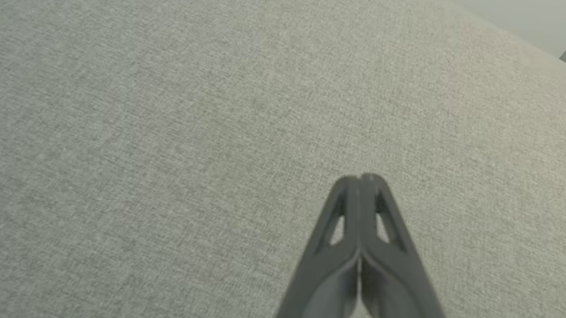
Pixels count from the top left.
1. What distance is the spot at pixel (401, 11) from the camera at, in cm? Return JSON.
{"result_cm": 37.1}
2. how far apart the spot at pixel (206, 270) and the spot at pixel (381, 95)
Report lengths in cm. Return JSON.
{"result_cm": 15.5}
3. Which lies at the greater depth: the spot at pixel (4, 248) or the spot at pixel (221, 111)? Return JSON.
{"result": "spot at pixel (221, 111)"}
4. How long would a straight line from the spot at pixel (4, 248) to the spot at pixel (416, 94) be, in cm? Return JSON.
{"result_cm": 23.3}
